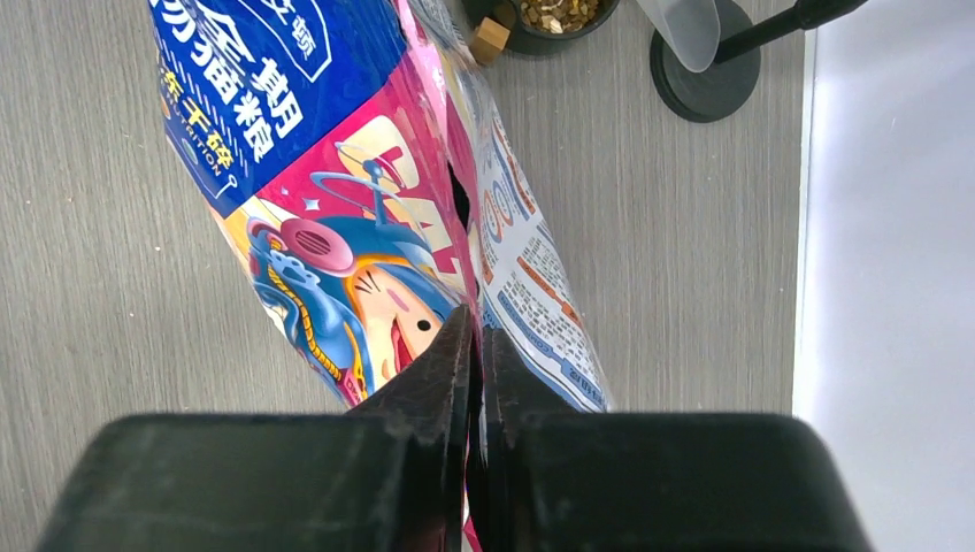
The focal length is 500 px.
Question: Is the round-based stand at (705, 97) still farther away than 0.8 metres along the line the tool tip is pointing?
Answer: no

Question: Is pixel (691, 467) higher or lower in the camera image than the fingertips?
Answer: lower

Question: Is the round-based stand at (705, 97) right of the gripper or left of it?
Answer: right

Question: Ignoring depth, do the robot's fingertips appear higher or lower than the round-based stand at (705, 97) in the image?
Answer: lower

